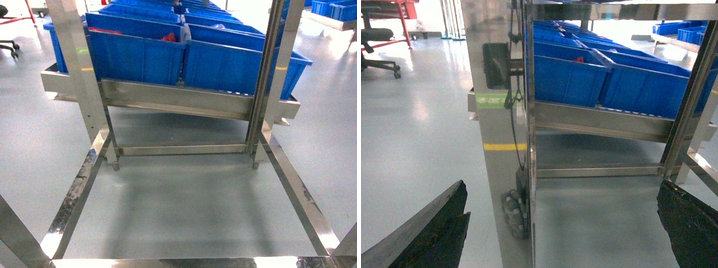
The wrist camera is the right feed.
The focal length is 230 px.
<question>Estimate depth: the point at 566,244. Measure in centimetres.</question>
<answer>About 68.8 centimetres</answer>
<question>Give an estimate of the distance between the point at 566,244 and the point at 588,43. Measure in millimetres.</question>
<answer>About 1233 millimetres</answer>
